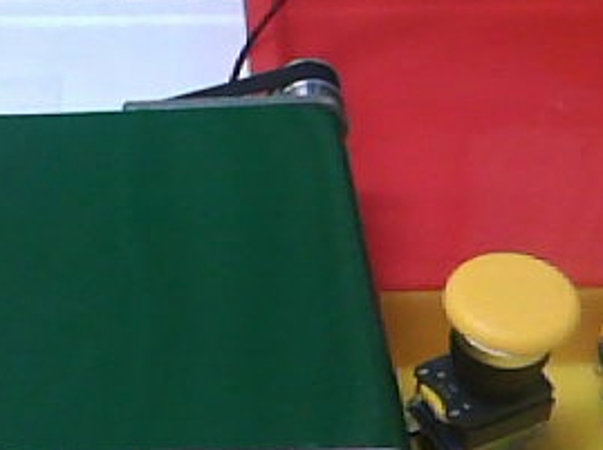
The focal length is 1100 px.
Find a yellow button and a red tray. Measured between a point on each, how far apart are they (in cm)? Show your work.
Yellow button: pixel (509, 301), depth ≈ 31.6 cm
Red tray: pixel (568, 77), depth ≈ 51.0 cm
Offset in the image plane ≈ 14.0 cm
Depth offset = 51.0 − 31.6 = 19.4 cm
Total distance = √(offset in the image plane² + depth offset²) = √(14.0² + 19.4²) = 23.9 cm
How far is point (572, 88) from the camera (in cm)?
50.5
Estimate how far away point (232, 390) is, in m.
0.307
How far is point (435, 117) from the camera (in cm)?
49.4
